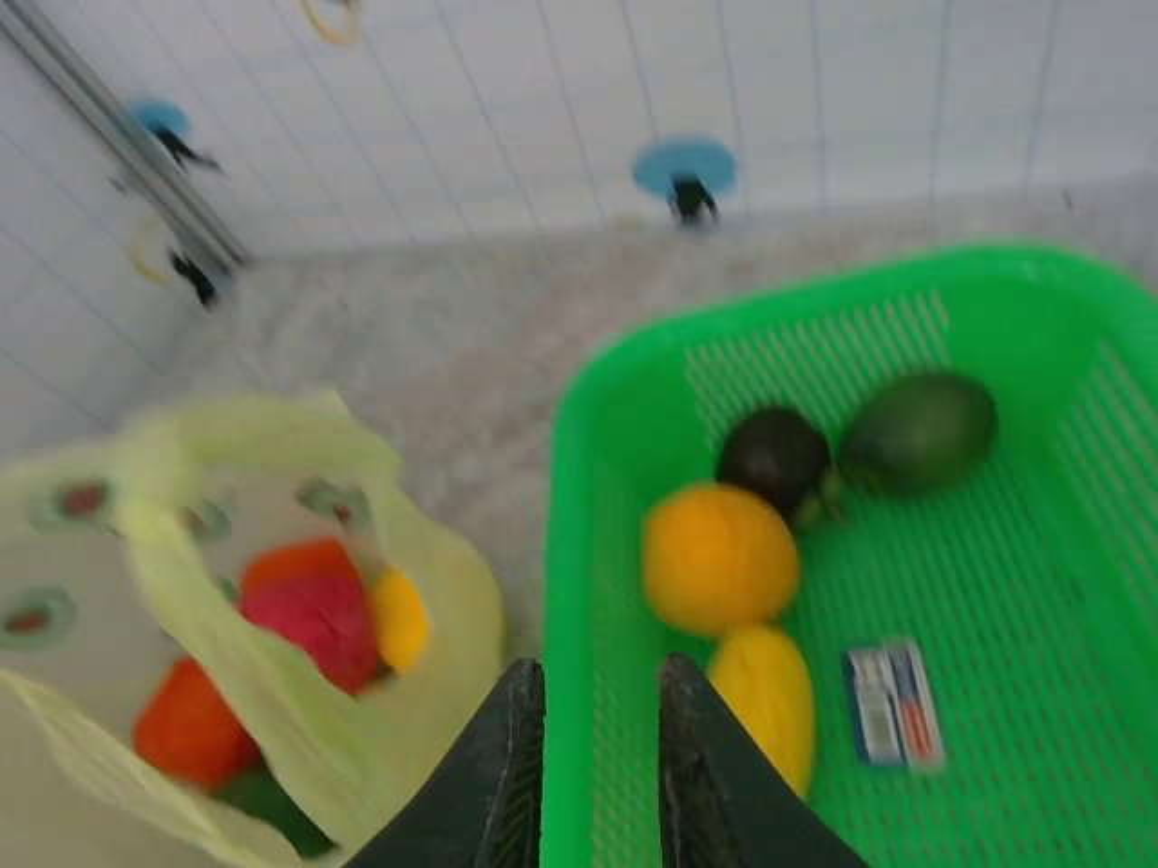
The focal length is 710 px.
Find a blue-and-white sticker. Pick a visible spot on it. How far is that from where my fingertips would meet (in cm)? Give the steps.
Where the fingertips would meet: at (601, 693), depth: about 9.5 cm
Blue-and-white sticker: at (894, 715), depth: about 31.2 cm
Ahead = object depth - fingertip depth = 31.2 - 9.5 = 21.7 cm
Right of the fingertips: about 13.5 cm
Down from the fingertips: about 9.0 cm
Total distance = sqrt(ahead^2 + right^2 + down^2) = sqrt(21.7^2 + 13.5^2 + 9.0^2) = 27.1 cm
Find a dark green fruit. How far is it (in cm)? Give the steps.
Position in the image: (914, 442)
Opposite edges: (918, 375), (918, 492)
Size in the image = 492 - 375 = 117 px
True size: about 5.8 cm
Depth = focal length * true size / size in the image = 710 * 5.8 / 117 = 35.2 cm
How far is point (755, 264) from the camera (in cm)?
52.6
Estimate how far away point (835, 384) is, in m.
0.384
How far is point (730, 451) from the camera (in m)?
0.368
